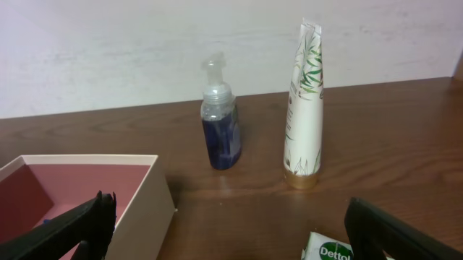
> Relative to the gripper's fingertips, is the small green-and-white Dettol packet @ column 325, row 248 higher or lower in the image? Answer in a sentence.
In the image, the small green-and-white Dettol packet @ column 325, row 248 appears lower than the gripper's fingertips.
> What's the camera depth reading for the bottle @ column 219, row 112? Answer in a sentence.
It's about 326 millimeters away.
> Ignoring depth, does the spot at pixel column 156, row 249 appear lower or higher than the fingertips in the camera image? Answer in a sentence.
In the camera image, the spot at pixel column 156, row 249 appears lower than the fingertips.
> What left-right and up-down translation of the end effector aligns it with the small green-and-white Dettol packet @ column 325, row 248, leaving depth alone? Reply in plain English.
89 millimeters right and 120 millimeters down to line up with the small green-and-white Dettol packet @ column 325, row 248.
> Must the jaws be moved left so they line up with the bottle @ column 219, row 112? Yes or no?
yes
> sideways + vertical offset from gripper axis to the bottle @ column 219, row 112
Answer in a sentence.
To line the gripper up with the bottle @ column 219, row 112 in its own frame, it should move 15 millimeters left and 43 millimeters down.
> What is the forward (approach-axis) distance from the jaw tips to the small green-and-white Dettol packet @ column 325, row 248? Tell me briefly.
79 millimeters.
